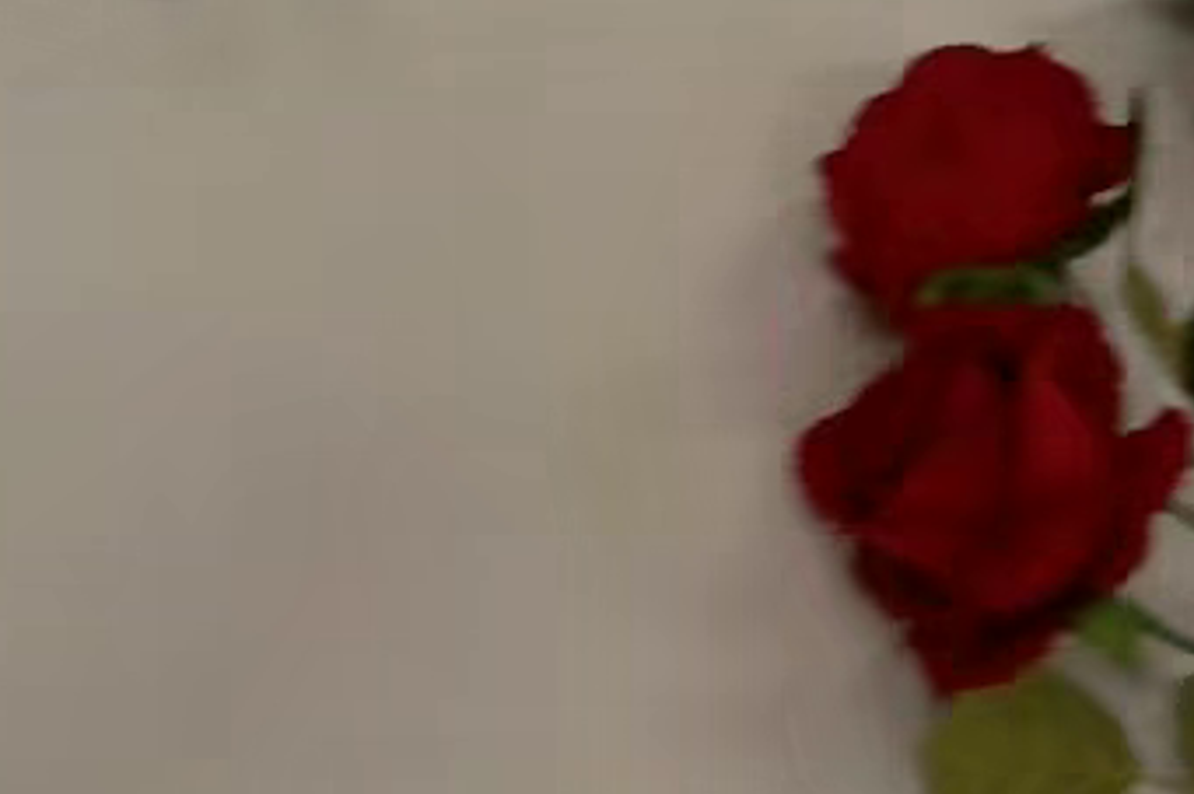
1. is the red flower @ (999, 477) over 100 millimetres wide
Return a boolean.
false
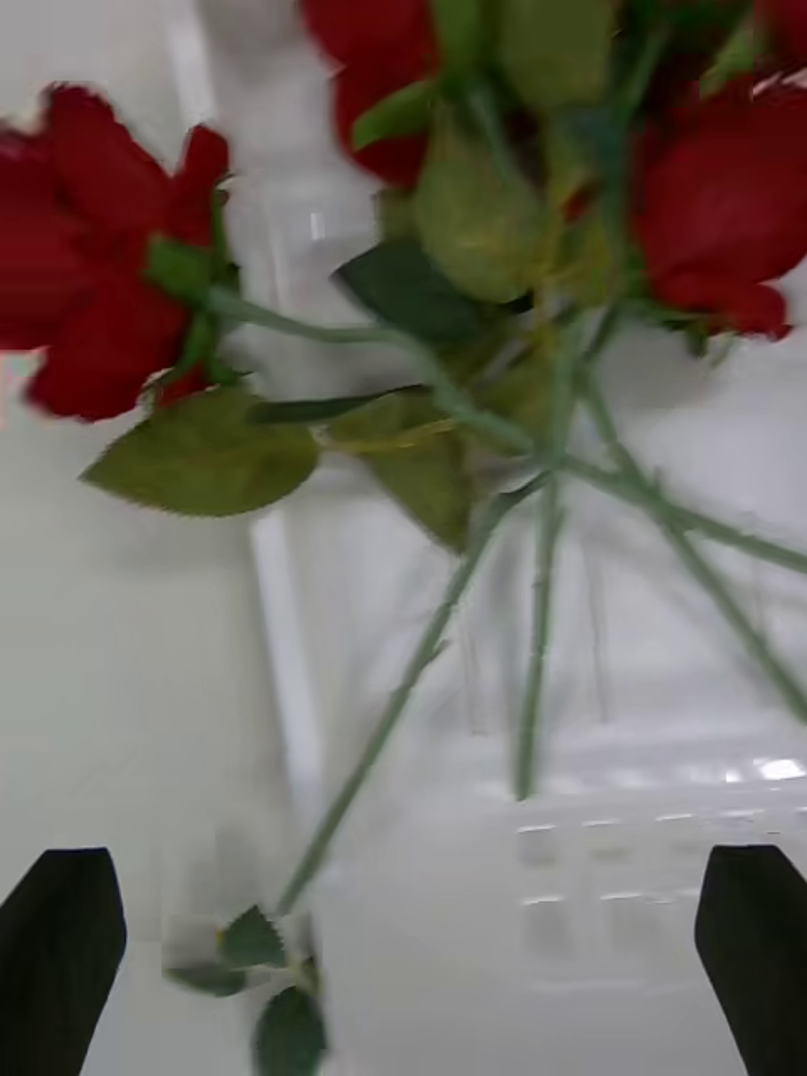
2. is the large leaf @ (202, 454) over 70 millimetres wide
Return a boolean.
false
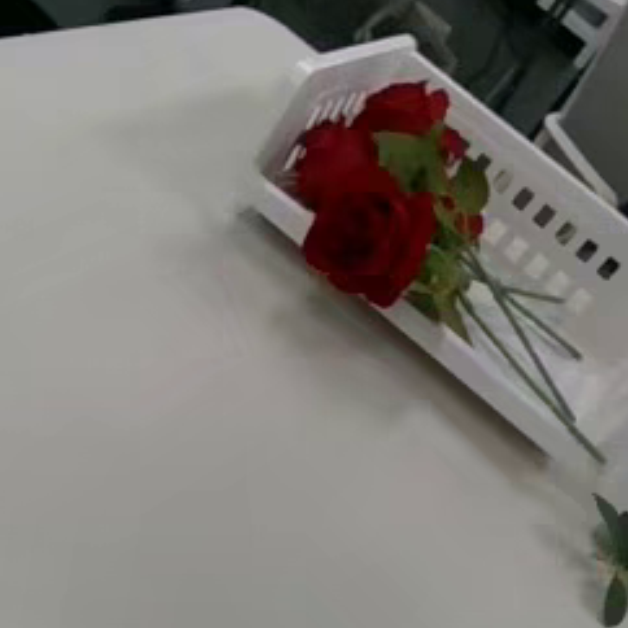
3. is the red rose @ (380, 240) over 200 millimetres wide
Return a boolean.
false
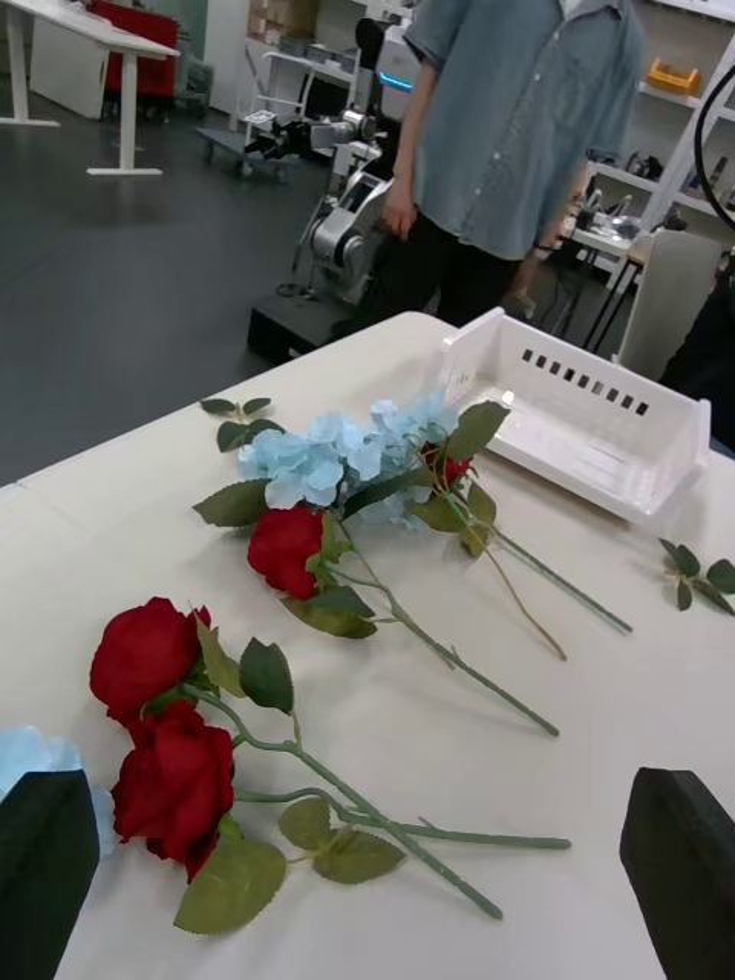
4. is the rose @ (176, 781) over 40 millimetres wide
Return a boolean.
true
